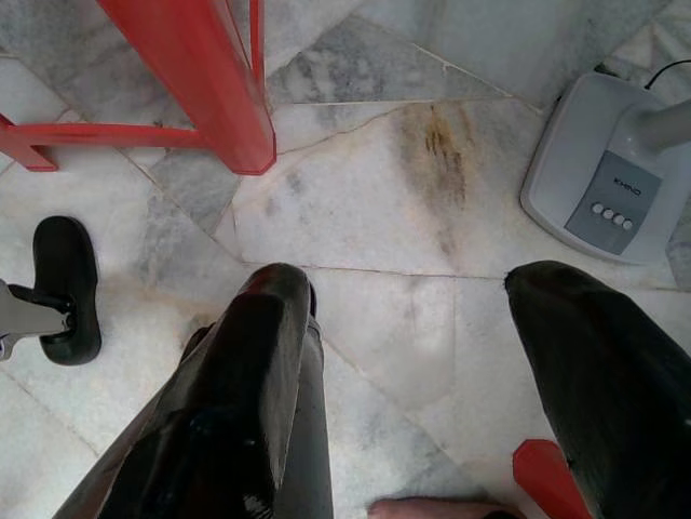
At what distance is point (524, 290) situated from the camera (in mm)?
94

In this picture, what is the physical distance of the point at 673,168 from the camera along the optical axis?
620 mm

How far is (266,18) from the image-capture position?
2.051 ft

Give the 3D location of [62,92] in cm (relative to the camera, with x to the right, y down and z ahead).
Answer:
(-39.1, -22.4, 58.8)

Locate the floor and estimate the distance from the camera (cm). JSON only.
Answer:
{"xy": [356, 239], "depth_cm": 63.4}

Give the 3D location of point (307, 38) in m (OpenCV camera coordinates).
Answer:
(-0.058, -0.317, 0.627)

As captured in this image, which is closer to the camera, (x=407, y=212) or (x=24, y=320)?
(x=24, y=320)

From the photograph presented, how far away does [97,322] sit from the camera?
0.596m

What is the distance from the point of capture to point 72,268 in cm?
56.5

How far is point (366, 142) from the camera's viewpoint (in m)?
0.636

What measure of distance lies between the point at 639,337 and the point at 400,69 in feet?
2.117

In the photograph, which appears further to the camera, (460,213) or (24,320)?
(460,213)

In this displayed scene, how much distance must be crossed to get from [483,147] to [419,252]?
187 millimetres

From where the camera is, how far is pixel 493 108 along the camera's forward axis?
0.656 meters

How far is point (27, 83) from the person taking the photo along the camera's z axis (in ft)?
1.919

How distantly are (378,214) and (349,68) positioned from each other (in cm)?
21.8

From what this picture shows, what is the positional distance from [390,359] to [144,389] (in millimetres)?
351
